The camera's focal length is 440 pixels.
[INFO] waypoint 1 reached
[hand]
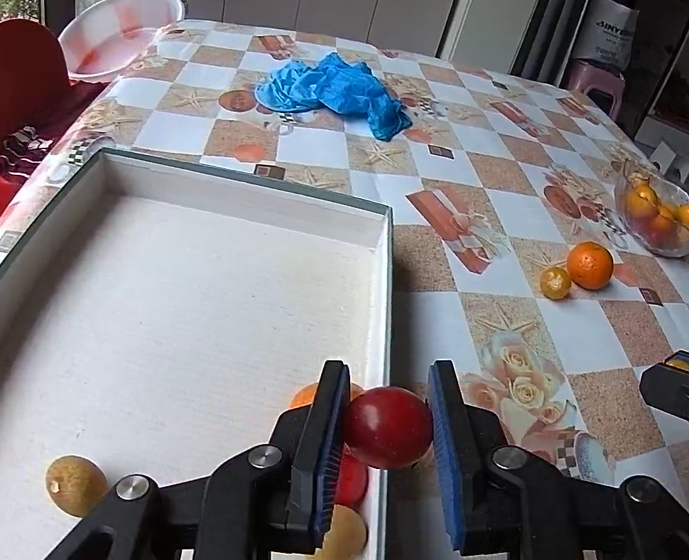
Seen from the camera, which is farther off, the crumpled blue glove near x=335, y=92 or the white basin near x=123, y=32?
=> white basin
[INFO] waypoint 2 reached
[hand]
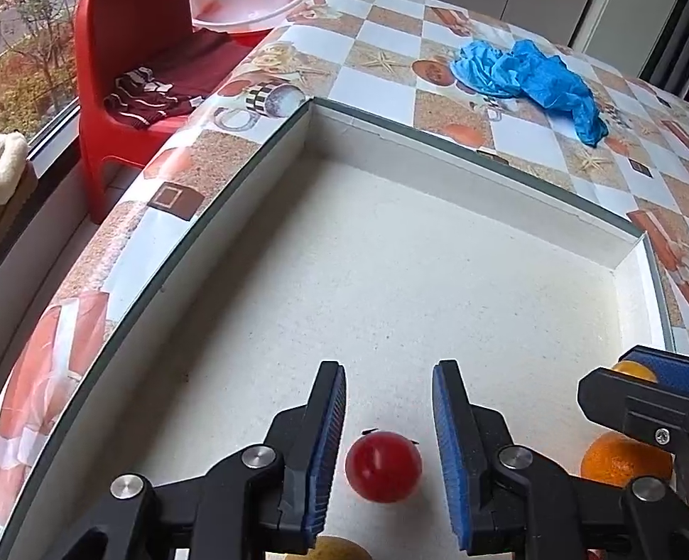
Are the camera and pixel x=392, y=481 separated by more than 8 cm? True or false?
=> true
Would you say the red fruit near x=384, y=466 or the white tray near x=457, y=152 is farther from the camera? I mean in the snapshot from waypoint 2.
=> white tray
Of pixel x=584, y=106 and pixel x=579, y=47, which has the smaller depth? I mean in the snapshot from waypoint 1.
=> pixel x=584, y=106
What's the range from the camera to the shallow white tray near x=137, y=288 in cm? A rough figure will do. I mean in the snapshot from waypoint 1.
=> 23
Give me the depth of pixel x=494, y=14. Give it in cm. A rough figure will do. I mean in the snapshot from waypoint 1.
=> 132
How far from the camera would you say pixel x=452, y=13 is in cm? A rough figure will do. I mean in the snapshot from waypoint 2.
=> 50
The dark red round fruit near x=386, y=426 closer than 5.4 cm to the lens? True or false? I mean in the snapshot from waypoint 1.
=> false
